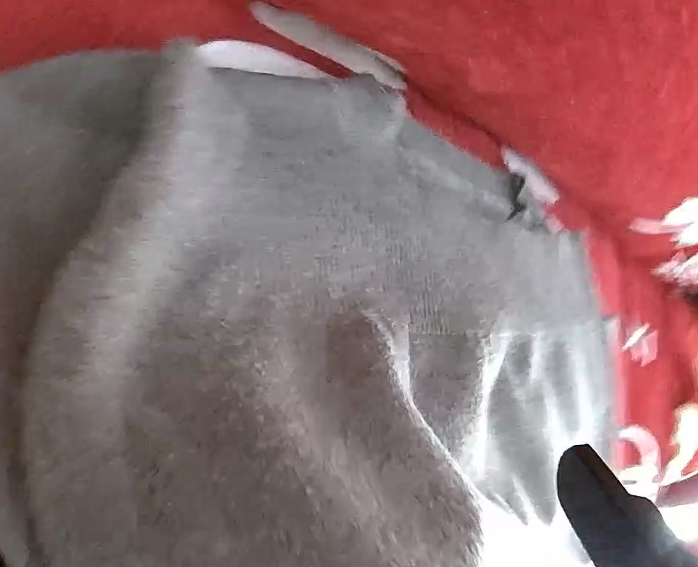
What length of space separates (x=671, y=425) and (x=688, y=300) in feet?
0.800

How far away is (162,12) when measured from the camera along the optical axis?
0.407 ft

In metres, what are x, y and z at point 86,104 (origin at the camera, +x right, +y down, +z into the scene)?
(-0.070, -0.049, 0.101)

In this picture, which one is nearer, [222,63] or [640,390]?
[222,63]

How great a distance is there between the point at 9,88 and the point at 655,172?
0.345 metres

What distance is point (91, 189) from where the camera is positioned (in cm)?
9.8

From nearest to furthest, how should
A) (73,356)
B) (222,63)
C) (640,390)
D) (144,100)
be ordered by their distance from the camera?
1. (73,356)
2. (144,100)
3. (222,63)
4. (640,390)

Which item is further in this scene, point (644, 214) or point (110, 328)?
point (644, 214)

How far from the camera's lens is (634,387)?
55.1 cm

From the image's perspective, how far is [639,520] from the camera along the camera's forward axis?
0.065 meters

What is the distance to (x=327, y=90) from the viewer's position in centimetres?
15.4

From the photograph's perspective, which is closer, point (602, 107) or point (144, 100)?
point (144, 100)

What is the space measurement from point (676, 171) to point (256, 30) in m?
0.277

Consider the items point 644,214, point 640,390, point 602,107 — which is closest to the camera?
point 602,107

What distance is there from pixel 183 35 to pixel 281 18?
46 millimetres

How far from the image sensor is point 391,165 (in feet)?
0.581

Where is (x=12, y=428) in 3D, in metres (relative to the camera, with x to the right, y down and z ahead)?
(-0.072, 0.029, 0.074)

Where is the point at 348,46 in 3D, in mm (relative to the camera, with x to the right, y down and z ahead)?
(-1, -104, 182)

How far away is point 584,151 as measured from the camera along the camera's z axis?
25.7 centimetres

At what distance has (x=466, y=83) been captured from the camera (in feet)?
0.679

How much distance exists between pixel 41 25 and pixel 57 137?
4.4 centimetres

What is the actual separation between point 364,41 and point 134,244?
14.3 centimetres

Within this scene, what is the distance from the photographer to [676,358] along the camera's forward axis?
0.673m
